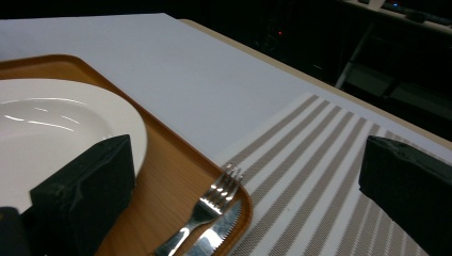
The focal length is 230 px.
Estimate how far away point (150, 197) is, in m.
0.208
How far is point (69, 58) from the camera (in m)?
0.357
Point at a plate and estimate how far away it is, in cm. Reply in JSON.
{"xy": [62, 114], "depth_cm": 24.9}
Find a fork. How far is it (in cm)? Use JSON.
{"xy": [213, 201], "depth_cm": 21.3}
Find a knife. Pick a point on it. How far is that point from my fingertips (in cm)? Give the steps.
Where the fingertips would meet: pixel (243, 141), depth ≈ 11.2 cm
Knife: pixel (213, 236), depth ≈ 18.8 cm
Forward = object depth − fingertip depth = 18.8 − 11.2 = 7.6 cm
Right of the fingertips ≈ -1.8 cm
Down from the fingertips ≈ 8.2 cm
Straight-line distance = √(forward² + right² + down²) = √(7.6² + (-1.8)² + 8.2²) = 11.3 cm
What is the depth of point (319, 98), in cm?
43.5
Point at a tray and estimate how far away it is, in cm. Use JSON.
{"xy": [178, 174], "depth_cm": 23.4}
